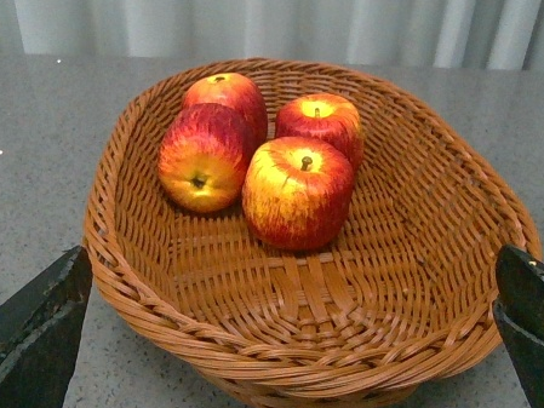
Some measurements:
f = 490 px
- I'm curious how wide the apples is. (in inches)
- about 2.5 inches
- Depth reading at the apple basket in inches?
- about 10.7 inches
- Find the depth of the apples. (in inches)
- about 10.9 inches
